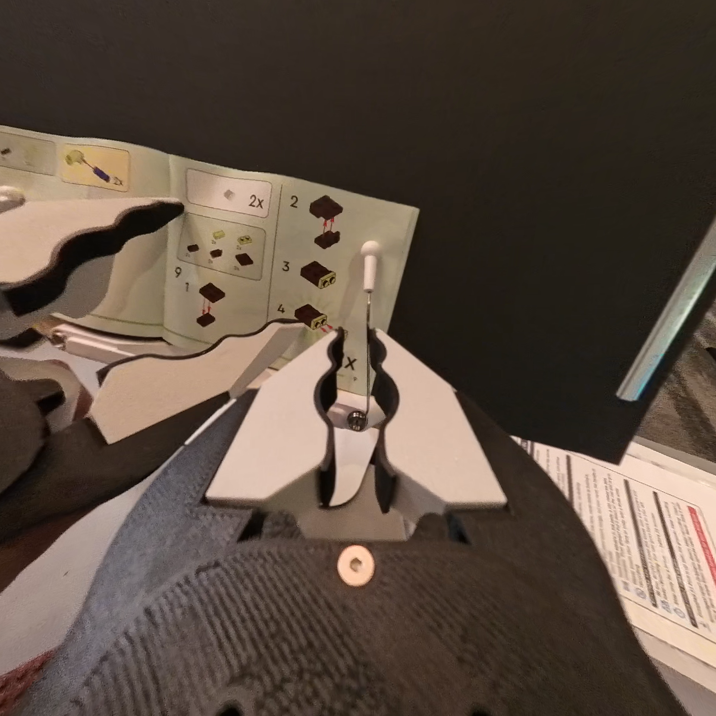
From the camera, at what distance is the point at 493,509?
0.063 meters

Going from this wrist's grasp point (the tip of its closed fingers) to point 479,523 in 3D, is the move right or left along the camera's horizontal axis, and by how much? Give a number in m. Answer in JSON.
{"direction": "right", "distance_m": 0.024}

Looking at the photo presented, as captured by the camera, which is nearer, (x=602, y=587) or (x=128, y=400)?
(x=602, y=587)

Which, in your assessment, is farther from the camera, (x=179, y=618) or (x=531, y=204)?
(x=531, y=204)

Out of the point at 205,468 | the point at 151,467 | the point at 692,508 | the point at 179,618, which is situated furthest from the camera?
the point at 692,508

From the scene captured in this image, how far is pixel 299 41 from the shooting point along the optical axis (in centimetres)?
13.2

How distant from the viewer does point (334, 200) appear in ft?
0.485

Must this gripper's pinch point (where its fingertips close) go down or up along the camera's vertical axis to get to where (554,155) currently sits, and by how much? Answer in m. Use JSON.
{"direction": "up", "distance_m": 0.070}

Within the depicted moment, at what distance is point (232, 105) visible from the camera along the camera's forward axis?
0.145 m

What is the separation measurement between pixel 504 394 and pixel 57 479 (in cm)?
17.9

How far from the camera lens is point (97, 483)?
0.295 ft

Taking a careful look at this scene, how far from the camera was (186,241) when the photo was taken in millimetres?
167

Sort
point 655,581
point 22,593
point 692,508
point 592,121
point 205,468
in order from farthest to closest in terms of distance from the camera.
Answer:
point 692,508 > point 655,581 > point 22,593 > point 592,121 > point 205,468

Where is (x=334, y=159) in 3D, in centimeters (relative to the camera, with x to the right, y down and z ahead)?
(-1.1, -9.4, 14.3)

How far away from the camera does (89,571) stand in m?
0.214

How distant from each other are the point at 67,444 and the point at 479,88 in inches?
7.75

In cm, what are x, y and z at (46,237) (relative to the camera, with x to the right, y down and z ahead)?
(-11.6, -4.5, 11.2)

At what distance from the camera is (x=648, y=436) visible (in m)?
1.252

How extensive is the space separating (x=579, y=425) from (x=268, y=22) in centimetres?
24.0

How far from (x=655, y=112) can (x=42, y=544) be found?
0.854ft

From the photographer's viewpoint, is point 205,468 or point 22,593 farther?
point 22,593

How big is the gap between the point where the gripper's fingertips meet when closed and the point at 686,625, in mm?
341

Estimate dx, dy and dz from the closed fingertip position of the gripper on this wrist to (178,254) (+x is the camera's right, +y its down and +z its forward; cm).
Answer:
(-10.1, -4.4, 1.7)

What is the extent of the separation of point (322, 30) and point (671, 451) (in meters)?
0.511

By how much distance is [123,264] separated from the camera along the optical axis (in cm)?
17.6

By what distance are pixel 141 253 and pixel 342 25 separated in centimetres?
15.1

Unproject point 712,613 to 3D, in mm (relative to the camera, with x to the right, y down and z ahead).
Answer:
(279, 201, 237)
